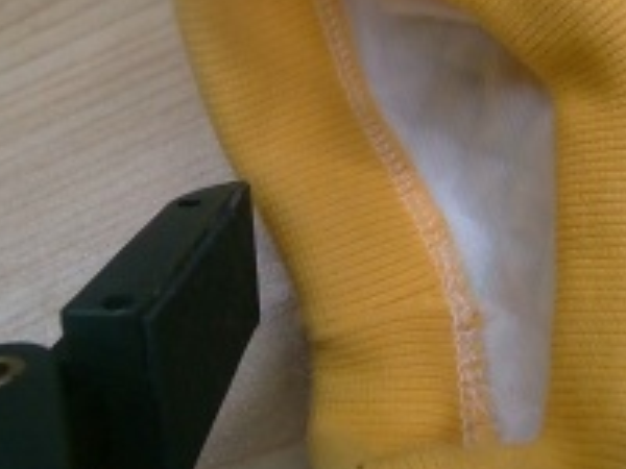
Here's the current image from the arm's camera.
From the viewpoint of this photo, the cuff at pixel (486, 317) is 3.4 in away.
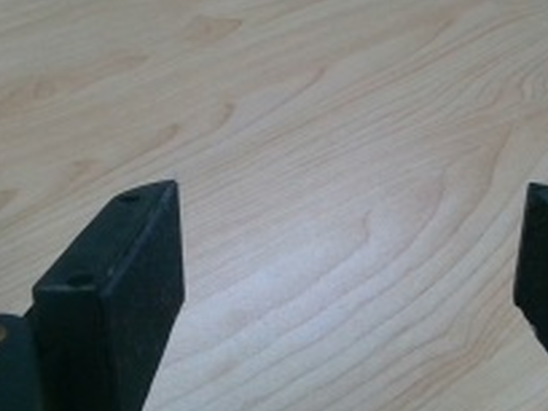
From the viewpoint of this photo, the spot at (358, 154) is 11.9 in away.
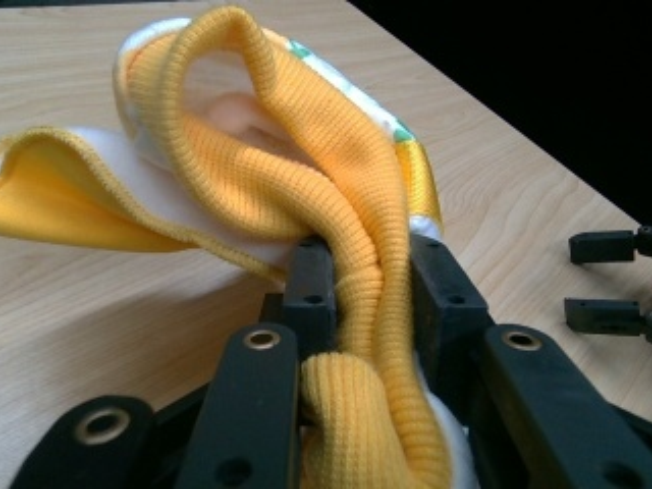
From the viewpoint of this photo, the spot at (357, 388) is 2.9 in away.
